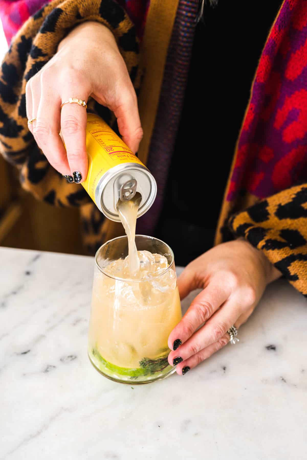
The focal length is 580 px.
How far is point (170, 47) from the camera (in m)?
0.720
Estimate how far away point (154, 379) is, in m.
0.567
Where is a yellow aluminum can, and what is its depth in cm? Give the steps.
Position in the image: (114, 170)
Endpoints: (87, 114), (138, 216)
Size in the image = √((138 − 87)² + (216 − 114)²) = 114 px
Real size ≈ 9.9 cm
Depth = focal length × real size / size in the image = 580 × 9.9 / 114 = 50.4 cm
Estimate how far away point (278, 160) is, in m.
0.732
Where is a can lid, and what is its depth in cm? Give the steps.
Position in the image: (116, 186)
Endpoints: (96, 201), (153, 176)
Size in the image = √((153 − 96)² + (201 − 176)²) = 62 px
Real size ≈ 5.4 cm
Depth = focal length × real size / size in the image = 580 × 5.4 / 62 = 50.5 cm
